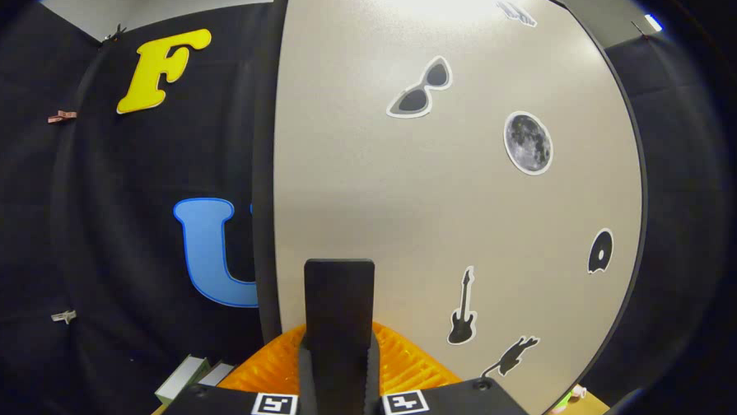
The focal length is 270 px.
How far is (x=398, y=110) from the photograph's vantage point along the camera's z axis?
138mm

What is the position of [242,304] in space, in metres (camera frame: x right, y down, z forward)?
(-0.294, 0.266, 0.554)

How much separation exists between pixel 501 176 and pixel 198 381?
50.6cm

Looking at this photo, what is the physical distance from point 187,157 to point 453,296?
2.113 ft

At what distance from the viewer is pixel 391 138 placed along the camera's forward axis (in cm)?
13.8

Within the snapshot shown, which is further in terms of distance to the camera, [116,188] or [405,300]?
[116,188]

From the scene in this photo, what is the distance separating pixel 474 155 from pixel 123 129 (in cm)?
83.1

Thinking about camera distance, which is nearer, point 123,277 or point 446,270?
point 446,270

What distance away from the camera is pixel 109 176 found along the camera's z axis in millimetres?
474

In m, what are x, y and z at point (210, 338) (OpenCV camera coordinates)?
(-0.403, 0.396, 0.539)

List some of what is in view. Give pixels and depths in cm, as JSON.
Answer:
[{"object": "cabinet door", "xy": [449, 174], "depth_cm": 14.1}, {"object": "black booth wall", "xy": [136, 247], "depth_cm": 49.8}, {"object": "black upright handle", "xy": [338, 296], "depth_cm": 10.5}]

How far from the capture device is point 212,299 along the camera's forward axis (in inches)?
21.24

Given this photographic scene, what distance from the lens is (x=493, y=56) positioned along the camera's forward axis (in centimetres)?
14.4

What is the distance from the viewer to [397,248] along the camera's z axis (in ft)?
0.458

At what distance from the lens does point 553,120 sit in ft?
0.486

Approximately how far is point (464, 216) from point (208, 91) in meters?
0.681

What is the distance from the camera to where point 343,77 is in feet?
0.441

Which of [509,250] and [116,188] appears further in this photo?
[116,188]
